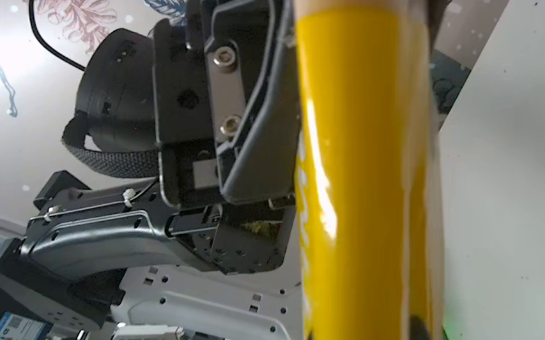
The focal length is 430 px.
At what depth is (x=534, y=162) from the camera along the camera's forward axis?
1.419 ft

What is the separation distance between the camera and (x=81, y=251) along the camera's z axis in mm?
369

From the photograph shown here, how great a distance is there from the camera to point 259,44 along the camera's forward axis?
0.454 ft

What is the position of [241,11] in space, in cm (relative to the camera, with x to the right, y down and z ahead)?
(-0.9, -4.5, 13.0)

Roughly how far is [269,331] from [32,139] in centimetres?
52.4

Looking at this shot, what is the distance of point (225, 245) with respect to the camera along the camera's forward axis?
0.904 feet

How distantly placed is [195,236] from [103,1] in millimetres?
527

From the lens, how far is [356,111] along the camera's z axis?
55 mm

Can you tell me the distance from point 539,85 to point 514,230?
0.168 metres

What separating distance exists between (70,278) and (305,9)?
1.310 feet

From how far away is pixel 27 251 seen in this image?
0.398 meters

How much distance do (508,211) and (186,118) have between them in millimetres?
420

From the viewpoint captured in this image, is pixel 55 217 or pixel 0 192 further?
pixel 0 192

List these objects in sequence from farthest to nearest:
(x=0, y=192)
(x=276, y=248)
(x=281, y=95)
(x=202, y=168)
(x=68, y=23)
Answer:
(x=0, y=192) → (x=68, y=23) → (x=276, y=248) → (x=202, y=168) → (x=281, y=95)

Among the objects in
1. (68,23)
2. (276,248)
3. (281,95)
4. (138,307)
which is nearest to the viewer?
(281,95)

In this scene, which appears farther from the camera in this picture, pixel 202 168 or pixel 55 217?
pixel 55 217

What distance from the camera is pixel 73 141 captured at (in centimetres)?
23.9

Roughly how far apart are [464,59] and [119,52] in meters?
0.627

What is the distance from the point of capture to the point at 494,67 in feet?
1.874

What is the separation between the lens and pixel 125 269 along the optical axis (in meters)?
0.472

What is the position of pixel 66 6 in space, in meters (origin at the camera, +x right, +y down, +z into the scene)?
(-0.297, -0.234, 0.697)

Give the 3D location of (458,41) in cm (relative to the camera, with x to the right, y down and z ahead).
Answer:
(32.1, -20.7, 67.7)
